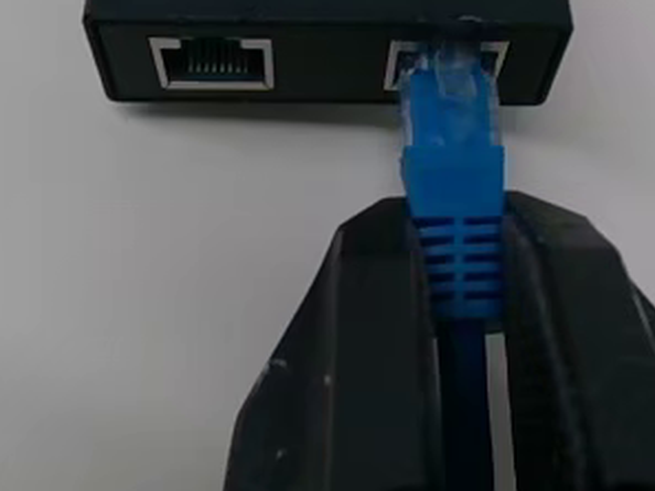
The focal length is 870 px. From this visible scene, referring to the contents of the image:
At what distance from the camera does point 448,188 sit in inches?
3.61

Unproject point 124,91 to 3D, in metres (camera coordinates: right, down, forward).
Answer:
(-0.027, -0.021, 0.115)

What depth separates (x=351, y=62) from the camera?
4.09 inches

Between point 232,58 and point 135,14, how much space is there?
14 millimetres

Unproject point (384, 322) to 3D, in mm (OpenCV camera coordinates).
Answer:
(5, 6, 69)

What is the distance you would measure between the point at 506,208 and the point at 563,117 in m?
0.04

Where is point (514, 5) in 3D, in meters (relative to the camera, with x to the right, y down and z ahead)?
(0.022, -0.028, 0.097)

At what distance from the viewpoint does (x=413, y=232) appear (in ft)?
0.27

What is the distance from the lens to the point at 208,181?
0.382 feet

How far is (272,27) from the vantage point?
9.7cm

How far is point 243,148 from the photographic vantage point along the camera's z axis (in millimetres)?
121

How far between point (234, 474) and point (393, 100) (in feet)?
0.21

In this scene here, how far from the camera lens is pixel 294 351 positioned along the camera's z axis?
71 millimetres

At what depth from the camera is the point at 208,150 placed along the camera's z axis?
0.12 meters

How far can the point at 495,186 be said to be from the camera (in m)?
0.09
